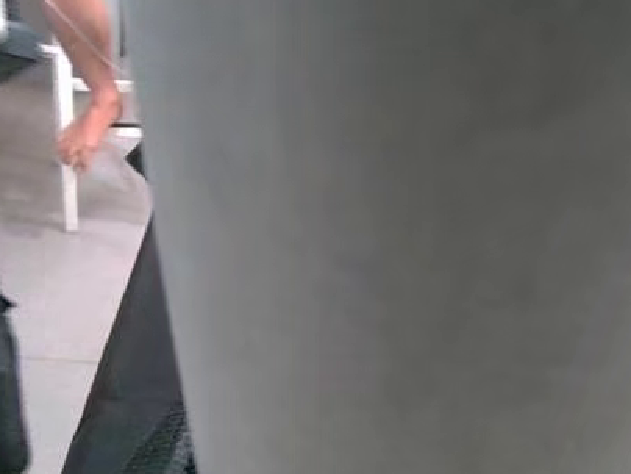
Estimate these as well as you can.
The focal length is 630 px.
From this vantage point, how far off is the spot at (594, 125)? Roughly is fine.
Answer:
Roughly 4 centimeters.
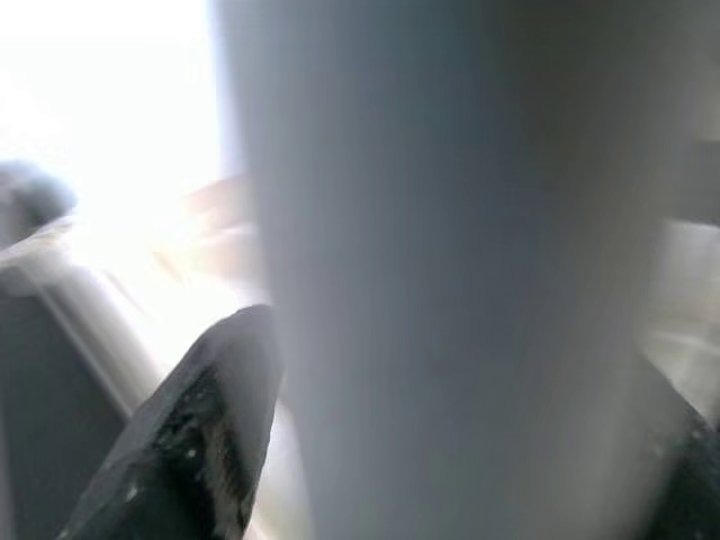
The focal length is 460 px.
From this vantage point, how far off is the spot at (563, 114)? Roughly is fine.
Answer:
Roughly 9 centimeters.
